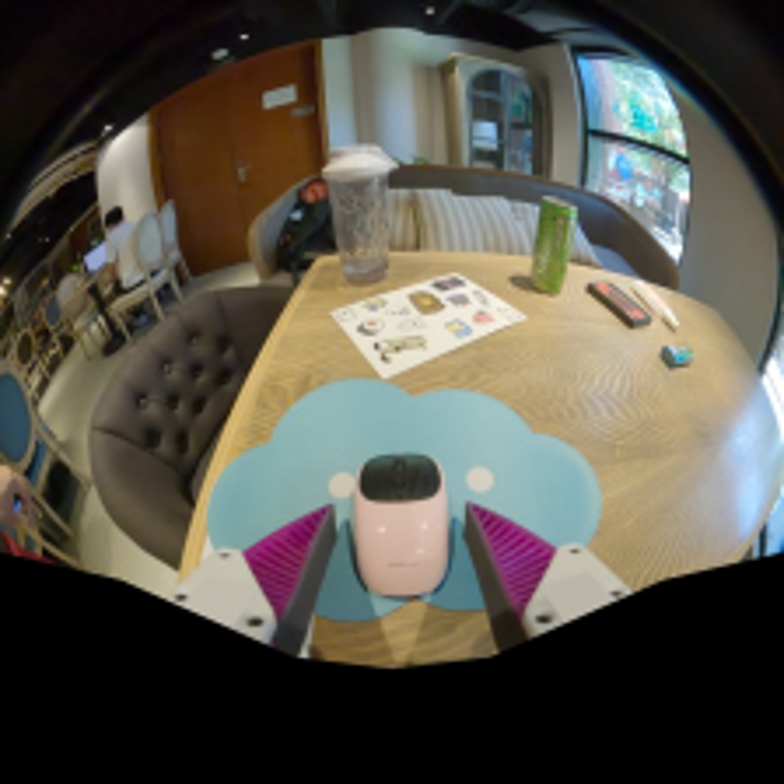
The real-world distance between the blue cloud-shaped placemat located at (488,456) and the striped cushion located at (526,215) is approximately 130.6 cm.
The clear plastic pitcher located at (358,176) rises 20.7 cm from the tabletop.
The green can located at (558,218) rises 14.5 cm from the tabletop.
